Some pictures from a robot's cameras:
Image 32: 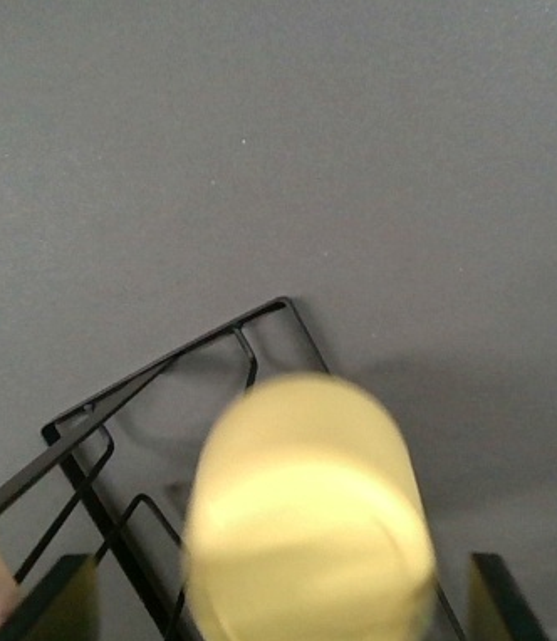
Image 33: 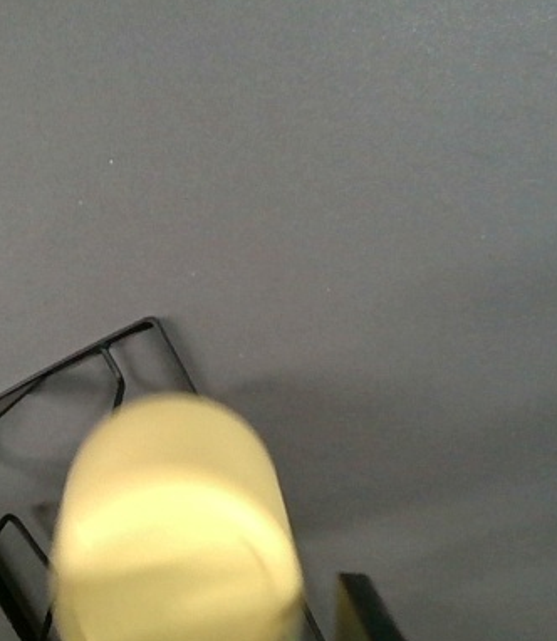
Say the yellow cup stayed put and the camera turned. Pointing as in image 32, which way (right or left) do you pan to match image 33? right
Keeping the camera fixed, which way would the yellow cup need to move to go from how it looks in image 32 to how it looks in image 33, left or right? left
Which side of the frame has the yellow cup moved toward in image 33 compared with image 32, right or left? left
